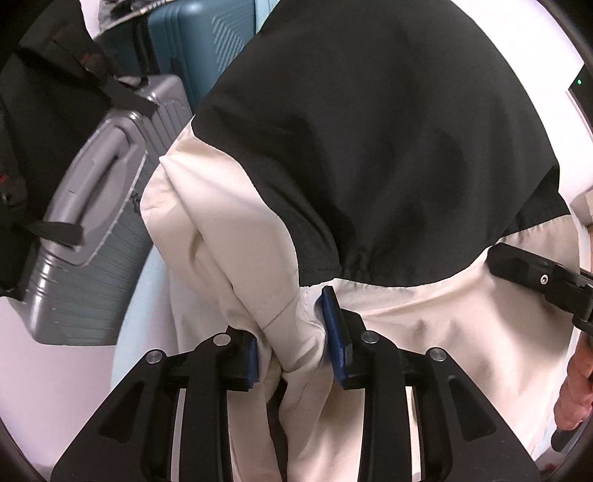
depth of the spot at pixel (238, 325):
9.7 cm
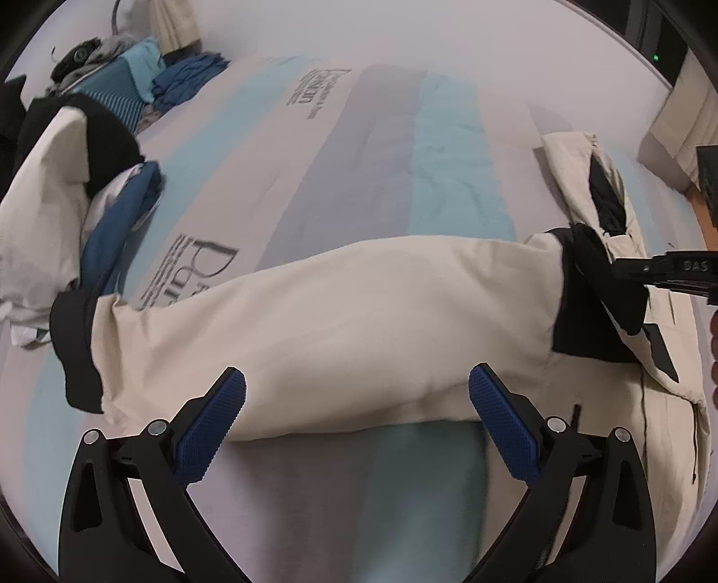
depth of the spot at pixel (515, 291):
23.3 cm
